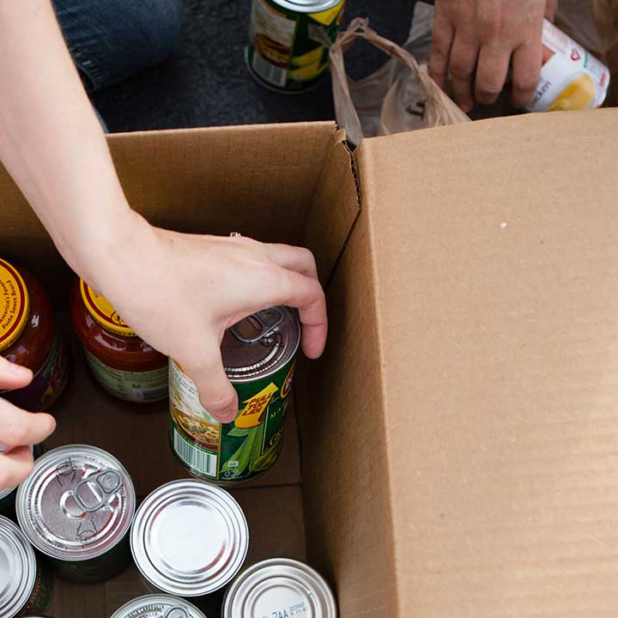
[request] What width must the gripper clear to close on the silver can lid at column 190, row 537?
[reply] It's about 75 mm across.
